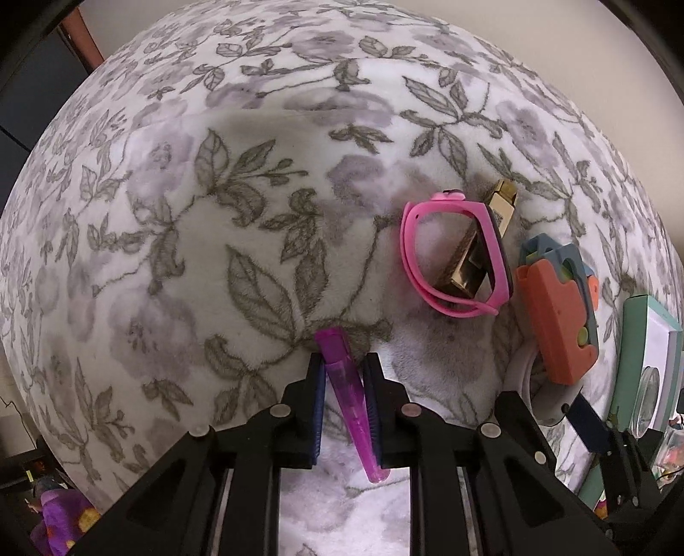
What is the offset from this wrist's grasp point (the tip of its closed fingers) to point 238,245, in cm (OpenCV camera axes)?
(-5.5, -6.1, 0.1)

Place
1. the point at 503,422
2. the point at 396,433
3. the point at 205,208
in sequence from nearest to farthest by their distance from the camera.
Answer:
the point at 396,433 < the point at 503,422 < the point at 205,208

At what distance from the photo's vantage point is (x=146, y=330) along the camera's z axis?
0.403 ft

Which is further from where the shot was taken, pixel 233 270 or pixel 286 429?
pixel 233 270

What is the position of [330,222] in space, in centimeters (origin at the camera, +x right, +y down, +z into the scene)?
(-0.6, -3.8, 13.5)

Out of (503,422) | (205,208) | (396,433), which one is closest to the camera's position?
(396,433)

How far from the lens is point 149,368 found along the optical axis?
0.120m

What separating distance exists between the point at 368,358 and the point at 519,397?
0.085 m

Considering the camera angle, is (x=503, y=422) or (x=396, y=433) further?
(x=503, y=422)

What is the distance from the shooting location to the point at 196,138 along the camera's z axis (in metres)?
0.140

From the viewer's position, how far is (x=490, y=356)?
0.128 metres

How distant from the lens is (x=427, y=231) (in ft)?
0.447

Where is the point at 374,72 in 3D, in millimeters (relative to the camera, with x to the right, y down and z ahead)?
(27, -177, 154)

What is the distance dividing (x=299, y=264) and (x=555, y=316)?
132mm

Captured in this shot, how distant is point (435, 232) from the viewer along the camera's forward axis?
0.136 meters

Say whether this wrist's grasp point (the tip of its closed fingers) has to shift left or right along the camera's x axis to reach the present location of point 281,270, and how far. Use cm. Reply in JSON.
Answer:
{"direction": "left", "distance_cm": 3.0}

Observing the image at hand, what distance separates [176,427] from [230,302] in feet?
0.274

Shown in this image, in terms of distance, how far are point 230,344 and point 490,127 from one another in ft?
0.768

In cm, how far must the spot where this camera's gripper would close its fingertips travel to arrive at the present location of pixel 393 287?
4.7

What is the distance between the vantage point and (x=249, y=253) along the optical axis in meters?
0.131

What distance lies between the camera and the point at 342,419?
121 mm

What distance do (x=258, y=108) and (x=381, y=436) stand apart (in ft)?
0.666

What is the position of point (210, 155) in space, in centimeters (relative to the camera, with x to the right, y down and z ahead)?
(-8.5, -9.0, 13.9)

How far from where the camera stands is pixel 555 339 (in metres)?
0.096

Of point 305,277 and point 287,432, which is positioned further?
point 305,277

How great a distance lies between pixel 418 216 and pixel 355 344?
0.072m

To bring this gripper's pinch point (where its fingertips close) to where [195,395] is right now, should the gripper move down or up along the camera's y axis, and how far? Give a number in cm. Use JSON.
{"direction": "down", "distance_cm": 2.1}
